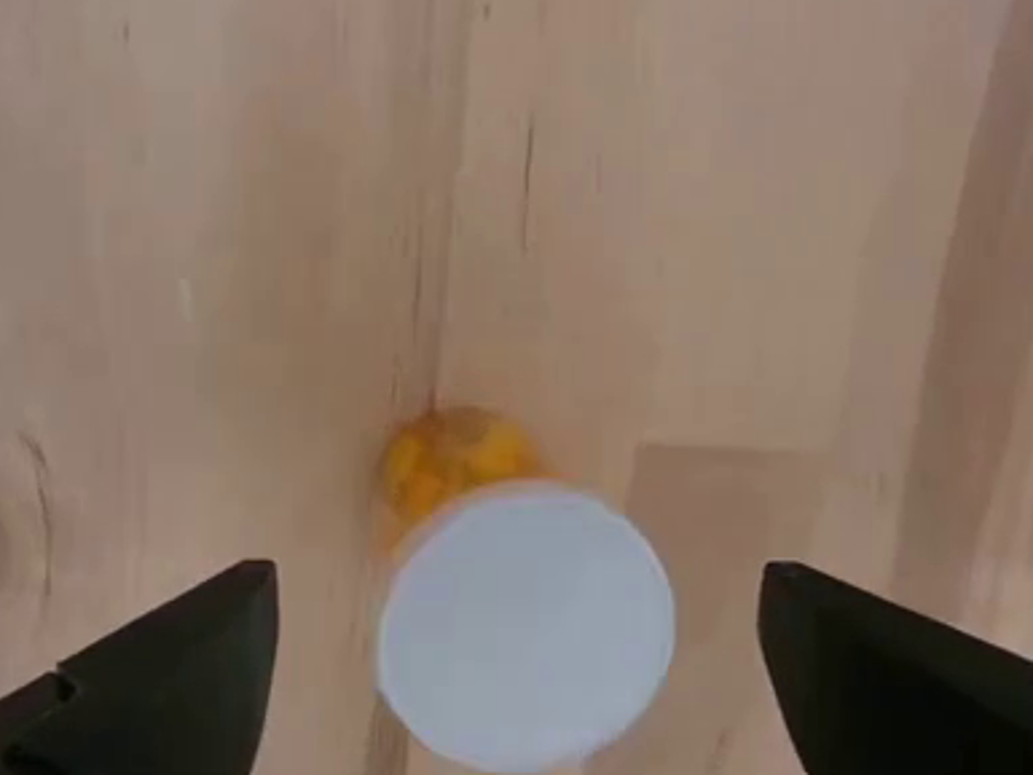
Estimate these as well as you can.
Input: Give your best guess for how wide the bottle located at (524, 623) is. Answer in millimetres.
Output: 42 millimetres
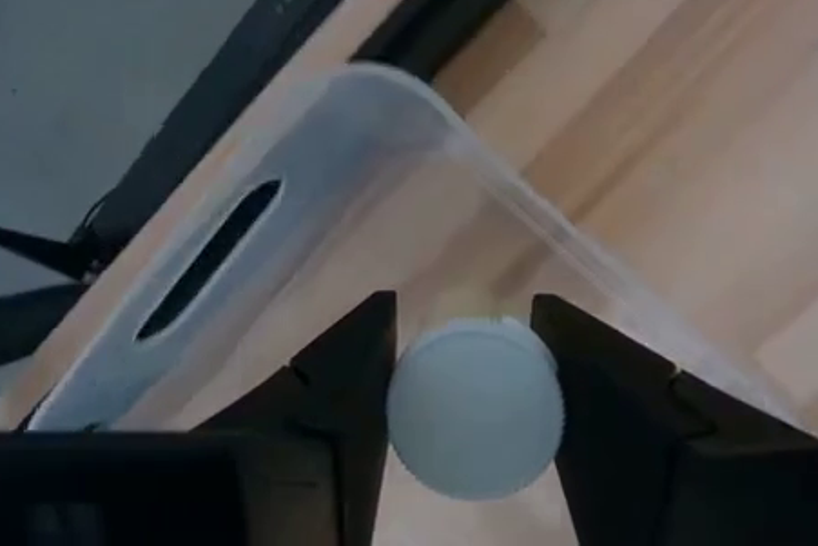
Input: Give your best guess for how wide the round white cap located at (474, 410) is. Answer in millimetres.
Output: 23 millimetres
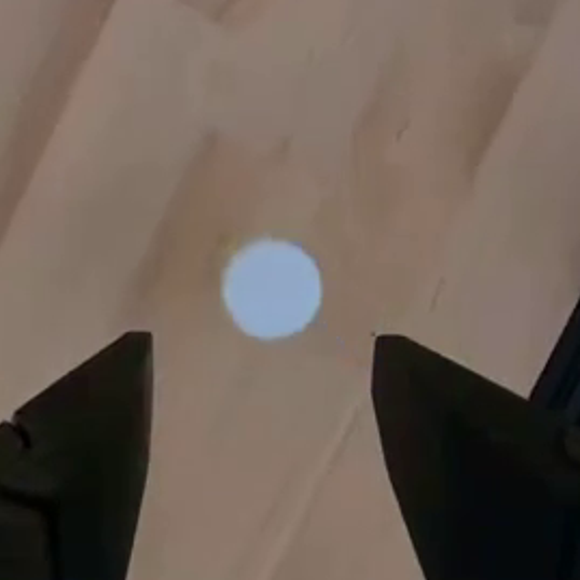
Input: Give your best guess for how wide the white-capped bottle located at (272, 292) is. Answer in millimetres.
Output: 27 millimetres
